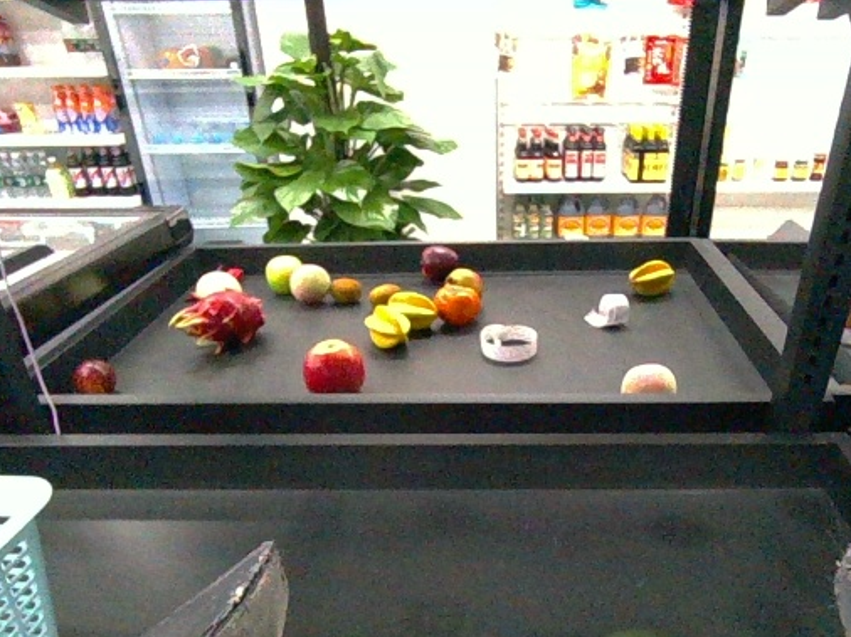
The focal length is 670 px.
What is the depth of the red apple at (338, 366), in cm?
101.1
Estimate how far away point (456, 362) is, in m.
1.16
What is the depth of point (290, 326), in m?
1.29
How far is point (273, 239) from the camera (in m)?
2.28
